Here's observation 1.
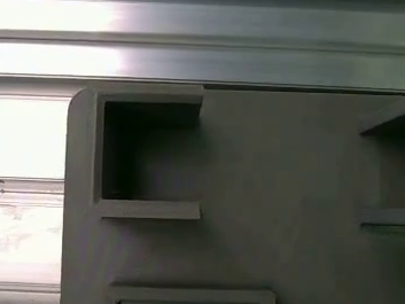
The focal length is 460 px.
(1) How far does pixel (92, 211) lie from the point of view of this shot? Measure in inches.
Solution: 4.9 inches
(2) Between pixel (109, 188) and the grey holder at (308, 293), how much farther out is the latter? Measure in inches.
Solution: 1.1 inches
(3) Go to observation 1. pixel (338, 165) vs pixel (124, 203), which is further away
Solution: pixel (338, 165)
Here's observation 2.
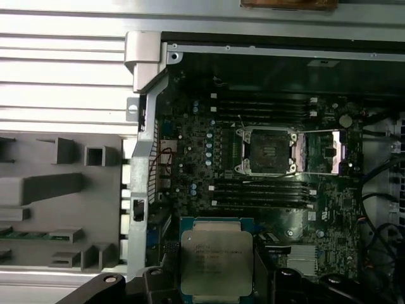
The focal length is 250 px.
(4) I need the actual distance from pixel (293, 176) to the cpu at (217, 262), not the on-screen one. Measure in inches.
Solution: 10.4 inches
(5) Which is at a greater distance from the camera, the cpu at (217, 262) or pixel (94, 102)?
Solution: pixel (94, 102)
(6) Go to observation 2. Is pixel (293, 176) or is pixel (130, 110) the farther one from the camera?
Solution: pixel (293, 176)
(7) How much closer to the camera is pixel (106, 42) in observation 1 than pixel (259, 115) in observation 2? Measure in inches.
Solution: 7.9 inches
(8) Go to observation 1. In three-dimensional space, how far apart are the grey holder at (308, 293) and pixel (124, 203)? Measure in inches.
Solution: 3.2 inches
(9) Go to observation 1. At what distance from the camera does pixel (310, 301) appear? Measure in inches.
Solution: 6.5 inches
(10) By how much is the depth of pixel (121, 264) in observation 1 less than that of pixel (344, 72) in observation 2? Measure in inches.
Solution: 4.5 inches
